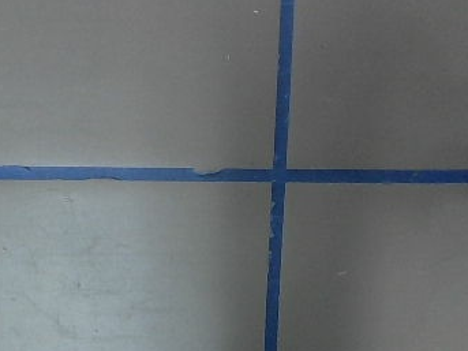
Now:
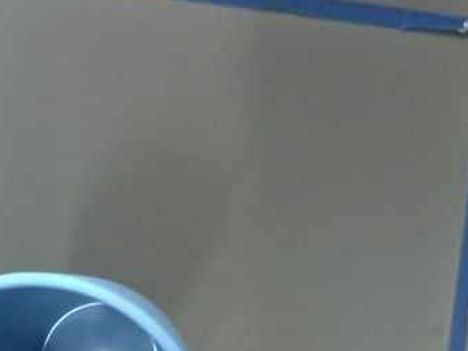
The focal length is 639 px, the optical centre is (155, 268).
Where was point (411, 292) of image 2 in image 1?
out of view
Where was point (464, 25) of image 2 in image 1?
out of view
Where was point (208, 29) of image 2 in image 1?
out of view
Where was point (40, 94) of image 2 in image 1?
out of view
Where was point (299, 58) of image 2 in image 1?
out of view
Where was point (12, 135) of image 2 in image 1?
out of view
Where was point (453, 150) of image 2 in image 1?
out of view
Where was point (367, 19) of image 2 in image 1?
out of view
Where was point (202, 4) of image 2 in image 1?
out of view
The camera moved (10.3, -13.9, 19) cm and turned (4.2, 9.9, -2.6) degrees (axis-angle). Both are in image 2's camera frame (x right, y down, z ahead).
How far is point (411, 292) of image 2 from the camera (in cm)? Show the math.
Match in image 1: out of view, so can't triangulate
Depth by eye ≈ 31.6 cm
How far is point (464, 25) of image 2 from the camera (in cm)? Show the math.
Match in image 1: out of view, so can't triangulate
Depth by eye ≈ 30.2 cm
